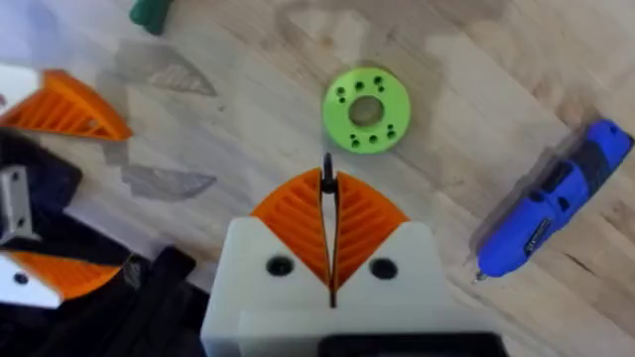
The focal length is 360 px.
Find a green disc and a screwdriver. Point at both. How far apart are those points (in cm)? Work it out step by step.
Green disc: at (367, 83), depth ~ 35.7 cm
Screwdriver: at (543, 211), depth ~ 38.6 cm
Difference across the image ~ 23.1 cm
Depth difference = 38.6 - 35.7 = 2.9 cm
Straight-line distance = sqrt(difference across the image**2 + depth difference**2) = sqrt(23.1**2 + 2.9**2) = 23.3 cm
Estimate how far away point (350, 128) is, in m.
0.377
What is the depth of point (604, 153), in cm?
36.2
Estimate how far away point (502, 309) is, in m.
0.495
